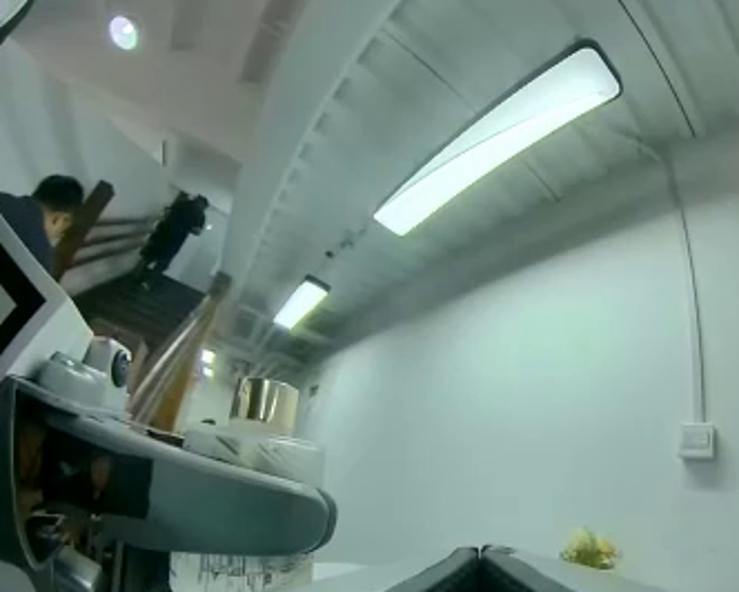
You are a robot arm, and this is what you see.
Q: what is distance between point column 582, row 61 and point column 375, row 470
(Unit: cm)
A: 201.2 centimeters
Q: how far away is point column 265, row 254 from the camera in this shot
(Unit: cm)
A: 299.0 centimeters
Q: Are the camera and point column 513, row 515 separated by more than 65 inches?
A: no
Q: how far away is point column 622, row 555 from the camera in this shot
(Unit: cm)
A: 49.6 centimeters
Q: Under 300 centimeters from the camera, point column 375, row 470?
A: yes
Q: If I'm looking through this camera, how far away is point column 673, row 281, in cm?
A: 76.1 centimeters
